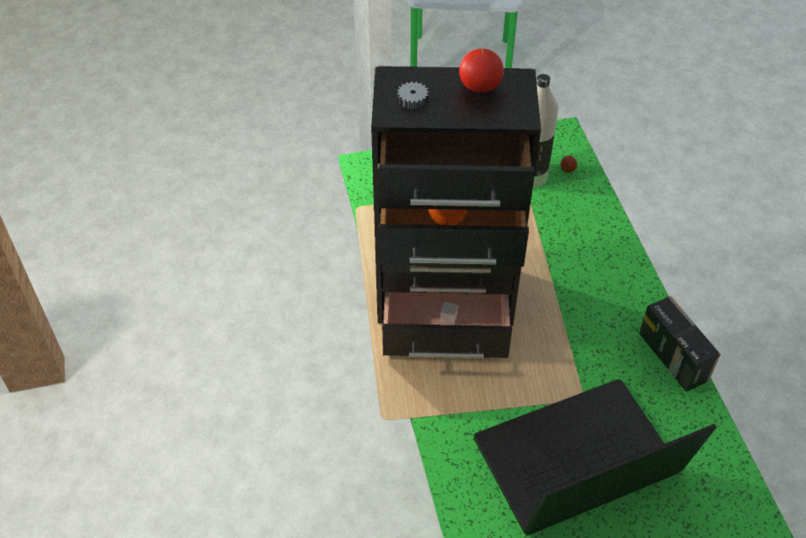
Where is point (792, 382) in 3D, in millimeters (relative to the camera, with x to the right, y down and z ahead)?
(1258, 365, 3224)

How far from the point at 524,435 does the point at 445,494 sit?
0.673 feet

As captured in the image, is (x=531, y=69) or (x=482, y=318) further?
(x=482, y=318)

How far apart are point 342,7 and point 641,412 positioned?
2.966 m

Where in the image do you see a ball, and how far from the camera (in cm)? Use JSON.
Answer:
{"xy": [568, 164], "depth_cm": 248.6}

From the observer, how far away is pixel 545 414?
205.1 centimetres

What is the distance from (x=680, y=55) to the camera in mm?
4293

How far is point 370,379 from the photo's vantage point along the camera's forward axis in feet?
10.595

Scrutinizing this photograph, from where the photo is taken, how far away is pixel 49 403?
3170mm

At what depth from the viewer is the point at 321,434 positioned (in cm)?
310.0

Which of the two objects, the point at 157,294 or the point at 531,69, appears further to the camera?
the point at 157,294

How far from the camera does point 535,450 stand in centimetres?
199.6

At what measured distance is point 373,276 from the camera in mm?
2300

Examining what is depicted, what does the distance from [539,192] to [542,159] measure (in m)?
0.097

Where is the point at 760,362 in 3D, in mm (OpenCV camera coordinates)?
(1172, 307, 3272)

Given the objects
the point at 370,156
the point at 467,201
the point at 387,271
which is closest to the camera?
the point at 467,201

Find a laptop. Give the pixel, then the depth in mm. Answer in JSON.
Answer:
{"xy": [579, 450], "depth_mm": 1995}

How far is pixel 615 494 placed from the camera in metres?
1.907

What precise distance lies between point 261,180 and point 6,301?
1194 millimetres
